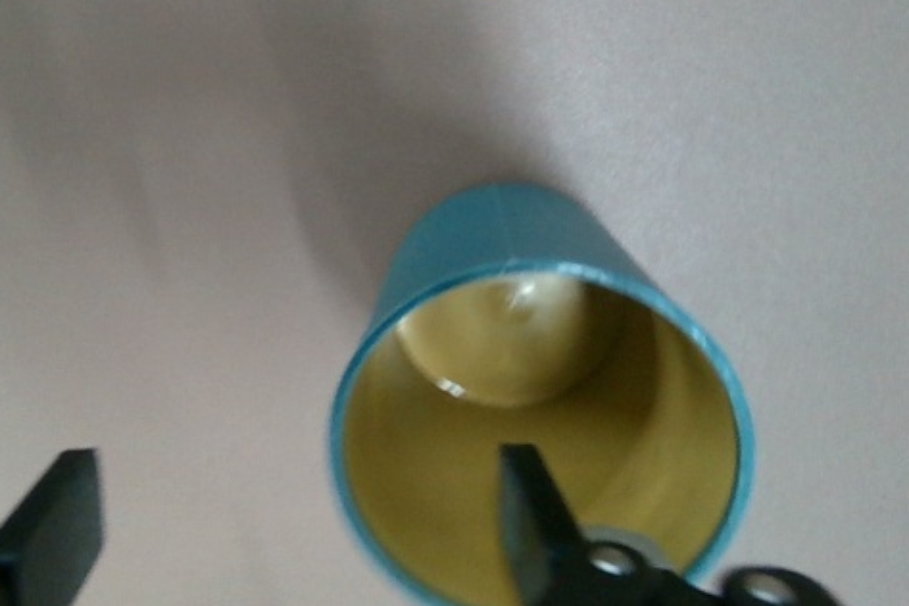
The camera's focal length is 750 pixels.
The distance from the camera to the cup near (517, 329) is 22.7 cm.
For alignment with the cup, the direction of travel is right.
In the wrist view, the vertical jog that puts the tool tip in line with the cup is 1.1 cm up.
